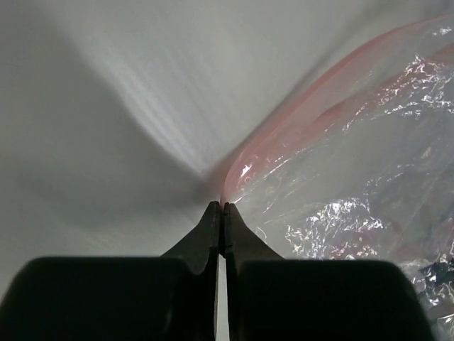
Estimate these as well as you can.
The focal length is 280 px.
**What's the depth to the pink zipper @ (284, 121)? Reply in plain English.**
Looks like 15.1 cm.

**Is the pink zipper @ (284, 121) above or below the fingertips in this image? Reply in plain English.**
The pink zipper @ (284, 121) appears above the fingertips in the image.

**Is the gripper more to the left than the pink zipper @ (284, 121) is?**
Yep.

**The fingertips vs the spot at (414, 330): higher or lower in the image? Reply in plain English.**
In the image, the fingertips appear higher than the spot at (414, 330).

